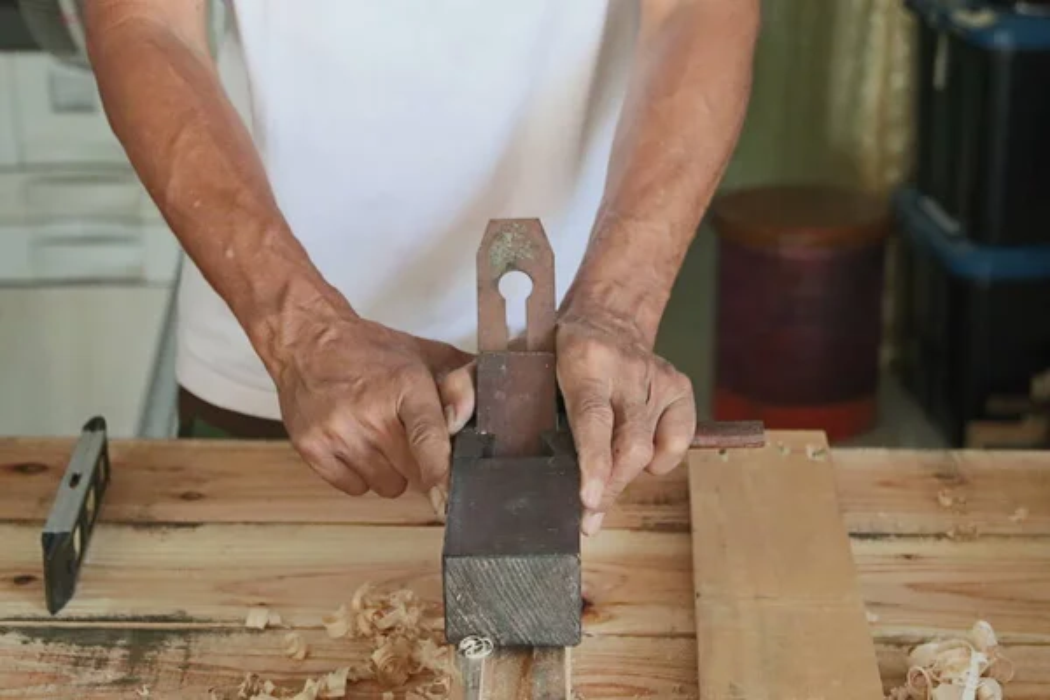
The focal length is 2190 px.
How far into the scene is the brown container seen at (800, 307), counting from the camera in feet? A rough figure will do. 11
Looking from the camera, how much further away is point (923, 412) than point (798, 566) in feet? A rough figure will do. 7
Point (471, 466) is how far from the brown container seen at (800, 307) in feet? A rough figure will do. 7
